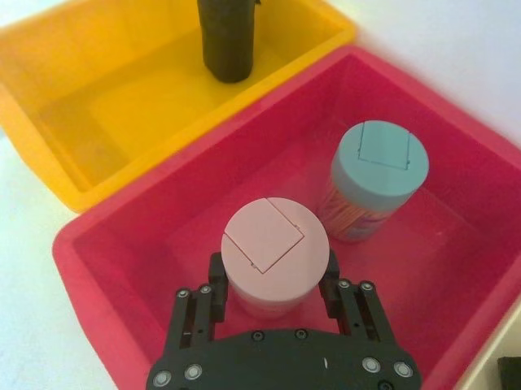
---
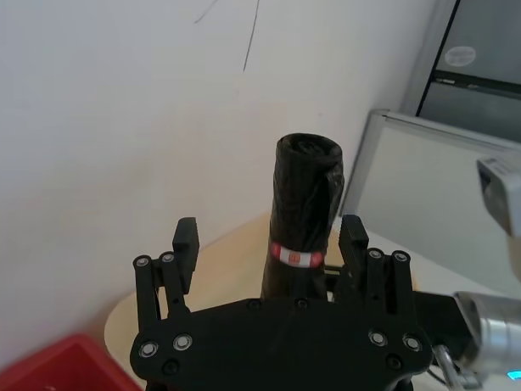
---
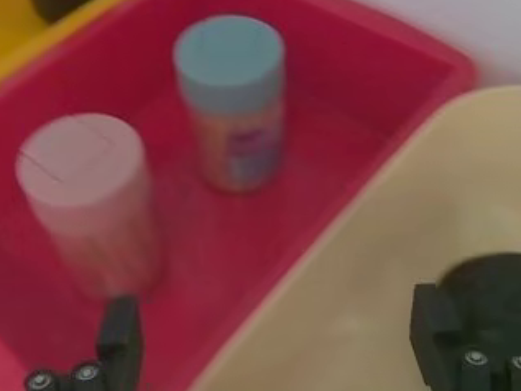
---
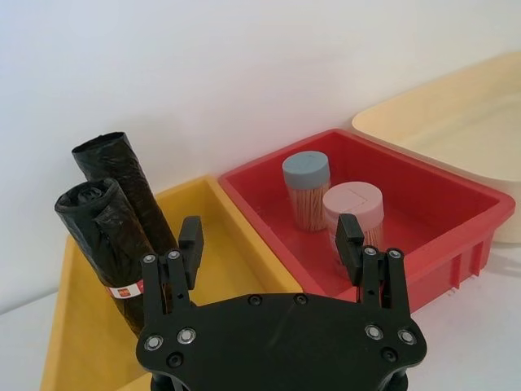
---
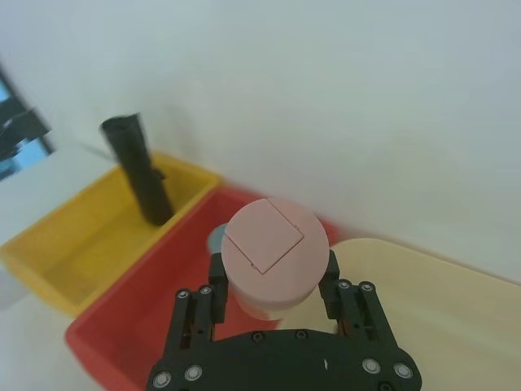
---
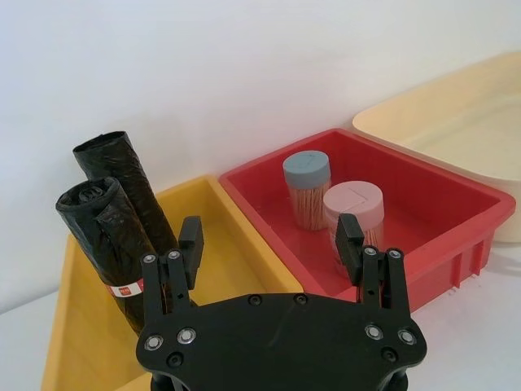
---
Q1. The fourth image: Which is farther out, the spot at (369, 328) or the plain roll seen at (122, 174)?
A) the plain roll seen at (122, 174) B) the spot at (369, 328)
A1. A

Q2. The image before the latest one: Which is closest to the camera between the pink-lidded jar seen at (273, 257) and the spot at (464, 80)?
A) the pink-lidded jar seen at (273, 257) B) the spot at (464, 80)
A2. A

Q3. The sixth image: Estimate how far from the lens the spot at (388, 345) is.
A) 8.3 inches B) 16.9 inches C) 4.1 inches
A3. C

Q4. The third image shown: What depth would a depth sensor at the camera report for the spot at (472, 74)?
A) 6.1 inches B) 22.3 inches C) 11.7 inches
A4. C

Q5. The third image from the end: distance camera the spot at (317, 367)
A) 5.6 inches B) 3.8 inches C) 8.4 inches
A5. B

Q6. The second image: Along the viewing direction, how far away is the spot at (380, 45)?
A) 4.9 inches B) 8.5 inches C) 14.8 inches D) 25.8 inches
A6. D

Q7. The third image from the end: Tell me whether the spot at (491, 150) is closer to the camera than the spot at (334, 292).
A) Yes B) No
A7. B

